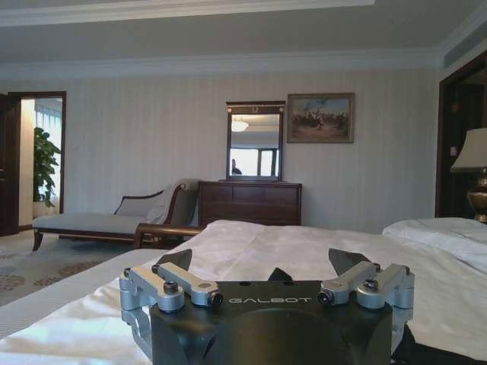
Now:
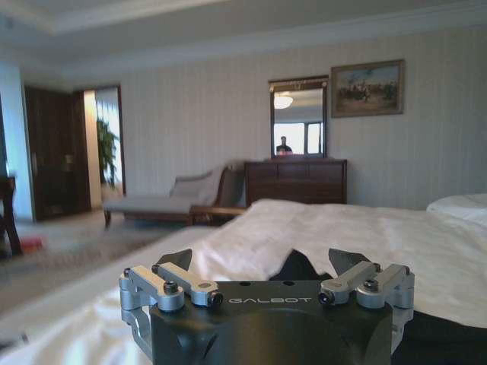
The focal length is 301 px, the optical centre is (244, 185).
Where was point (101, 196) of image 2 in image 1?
[33, 213]
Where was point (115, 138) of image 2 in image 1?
[55, 150]
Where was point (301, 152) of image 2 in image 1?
[256, 175]
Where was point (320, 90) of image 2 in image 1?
[277, 115]
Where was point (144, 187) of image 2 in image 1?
[86, 205]
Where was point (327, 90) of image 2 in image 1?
[284, 115]
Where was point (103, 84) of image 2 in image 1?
[45, 90]
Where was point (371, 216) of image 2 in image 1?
[333, 238]
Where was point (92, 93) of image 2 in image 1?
[31, 100]
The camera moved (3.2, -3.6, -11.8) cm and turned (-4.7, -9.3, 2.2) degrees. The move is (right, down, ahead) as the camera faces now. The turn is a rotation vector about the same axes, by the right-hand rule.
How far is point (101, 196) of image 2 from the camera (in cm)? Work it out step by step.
Match in image 1: (33, 213)
Lens distortion: small
Corrected for the turn = (33, 213) rotated by (4.7, 9.3, -2.2) degrees = (100, 193)
Disparity in y = 193 - 196 = -3 px, too small to triangulate
Depth ≈ 531.8 cm
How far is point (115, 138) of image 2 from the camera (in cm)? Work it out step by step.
Match in image 1: (55, 150)
Lens distortion: small
Corrected for the turn = (55, 150) rotated by (4.7, 9.3, -2.2) degrees = (114, 134)
Disparity in y = 134 - 138 = -4 px, too small to triangulate
Depth ≈ 482.1 cm
